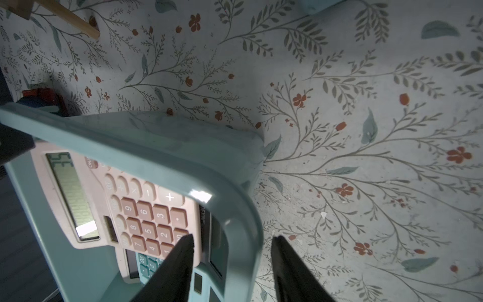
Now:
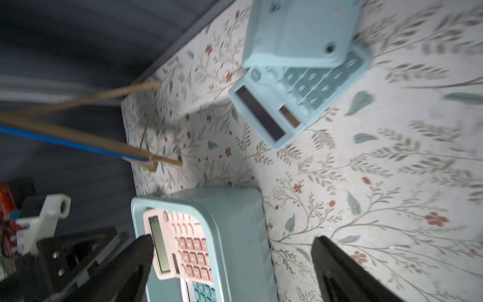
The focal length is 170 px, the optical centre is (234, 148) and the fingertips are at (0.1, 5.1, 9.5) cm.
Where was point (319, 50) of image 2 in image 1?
out of view
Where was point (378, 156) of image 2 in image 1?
[442, 65]
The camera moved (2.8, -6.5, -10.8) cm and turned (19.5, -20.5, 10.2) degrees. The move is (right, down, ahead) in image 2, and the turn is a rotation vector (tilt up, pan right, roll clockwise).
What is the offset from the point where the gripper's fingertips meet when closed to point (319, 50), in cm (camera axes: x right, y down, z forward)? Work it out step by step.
In image 1: out of view, so can't triangulate
Depth: about 19.3 cm
Right of the camera: about 9.8 cm
Down from the camera: about -10.3 cm
From the fingertips = (right, down, depth) - fingertips = (9.8, -10.3, 19.3) - (0.1, 5.1, 9.5) = (9.7, -15.4, 9.8) cm
Would the fingertips close on that exact spot? no
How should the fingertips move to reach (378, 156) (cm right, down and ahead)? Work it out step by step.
In image 1: (442, 65)
Lens distortion: small
Corrected for the turn = (442, 65) rotated by (-19.5, 20.5, -10.2) degrees = (599, 37)
Shift in x = 599 - 378 = 221 px
Pixels from centre = 599 - 234 = 365 px
Depth = (focal length * move right - pixels from centre * move ahead) / shift = (170 * 2.8 - 365 * (-10.8)) / 221 = (476 - (-3942)) / 221 = 4418 / 221 = 20.0 cm
Right of the camera: about 17.2 cm
Down from the camera: about 1.0 cm
From the fingertips = (right, down, depth) - fingertips = (17.2, 1.0, 20.0) - (0.1, 5.1, 9.5) = (17.1, -4.1, 10.5) cm
Would the fingertips close on that exact spot? no
